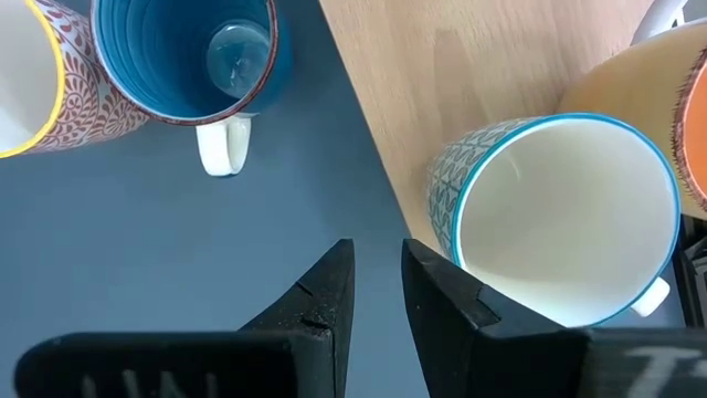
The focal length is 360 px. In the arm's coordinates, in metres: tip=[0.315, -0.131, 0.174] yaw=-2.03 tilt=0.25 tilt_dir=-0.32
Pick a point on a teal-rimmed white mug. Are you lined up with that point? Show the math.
Teal-rimmed white mug: pixel (563, 221)
Spot straight below the gripper: (375, 197)
Gap right in the picture ≈ 0.095 m
Gap up in the picture ≈ 0.000 m
Picture right, in the arm's axes = (cos(yaw), sin(yaw)) = (cos(-2.03), sin(-2.03)) = (-0.443, -0.896)
Picture up, in the arm's axes = (-sin(yaw), cos(yaw)) = (0.896, -0.443)
Move = gap right * picture right + gap up * picture up = 0.095 * (-0.443, -0.896) + 0.000 * (0.896, -0.443) = (-0.042, -0.085) m
Goal = tip + move = (0.315, -0.131) + (-0.042, -0.085) = (0.273, -0.216) m
Distance to move = sqrt((-0.042)^2 + (-0.085)^2) = 0.095 m
Lined up (within 0.02 m)? 0.095 >= 0.02, so no
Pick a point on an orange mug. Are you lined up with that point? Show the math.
Orange mug: pixel (684, 122)
Spot straight below the gripper: (375, 197)
Gap right in the picture ≈ 0.108 m
Gap up in the picture ≈ 0.046 m
Picture right, in the arm's axes = (cos(yaw), sin(yaw)) = (cos(-2.03), sin(-2.03)) = (-0.443, -0.896)
Picture up, in the arm's axes = (-sin(yaw), cos(yaw)) = (0.896, -0.443)
Move = gap right * picture right + gap up * picture up = 0.108 * (-0.443, -0.896) + 0.046 * (0.896, -0.443) = (-0.007, -0.117) m
Goal = tip + move = (0.315, -0.131) + (-0.007, -0.117) = (0.308, -0.248) m
Distance to move = sqrt((-0.007)^2 + (-0.117)^2) = 0.117 m
Lined up (within 0.02 m)? 0.117 >= 0.02, so no
